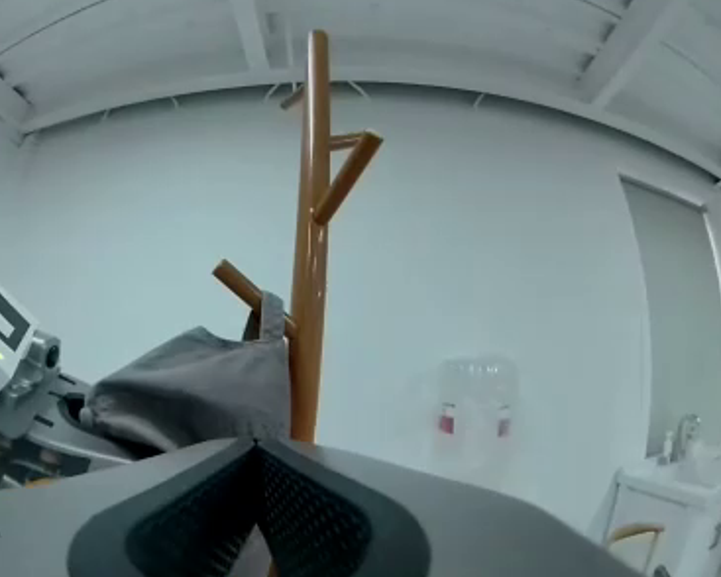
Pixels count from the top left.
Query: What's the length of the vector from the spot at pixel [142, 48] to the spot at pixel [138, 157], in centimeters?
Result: 59.0
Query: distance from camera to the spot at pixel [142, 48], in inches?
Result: 37.6
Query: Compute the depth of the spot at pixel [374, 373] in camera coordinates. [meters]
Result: 1.084
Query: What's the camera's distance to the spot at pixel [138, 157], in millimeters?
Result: 1117
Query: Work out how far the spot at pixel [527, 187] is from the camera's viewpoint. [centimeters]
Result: 129.3
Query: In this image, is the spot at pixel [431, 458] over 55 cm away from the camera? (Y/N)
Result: Y
